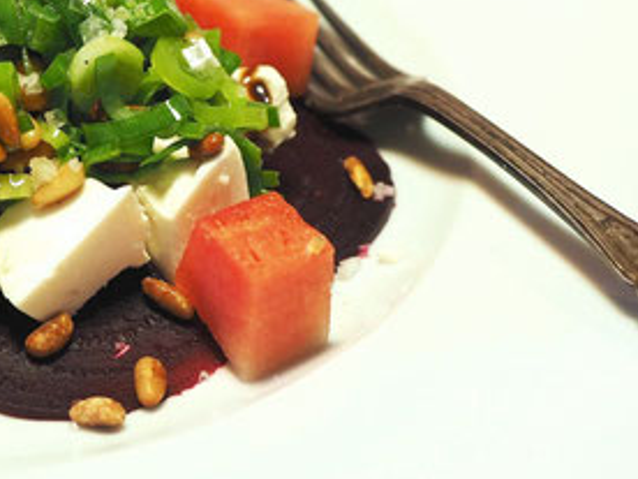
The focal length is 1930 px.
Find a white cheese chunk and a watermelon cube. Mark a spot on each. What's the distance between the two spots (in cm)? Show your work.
White cheese chunk: at (65, 248), depth ≈ 25.3 cm
Watermelon cube: at (260, 283), depth ≈ 24.2 cm
Difference in the image plane ≈ 2.5 cm
Depth difference = 25.3 − 24.2 = 1.1 cm
Distance = √(difference in the image plane² + depth difference²) = √(2.5² + 1.1²) = 2.7 cm
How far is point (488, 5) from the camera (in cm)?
30.0
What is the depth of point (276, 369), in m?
0.25
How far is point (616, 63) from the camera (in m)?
0.28
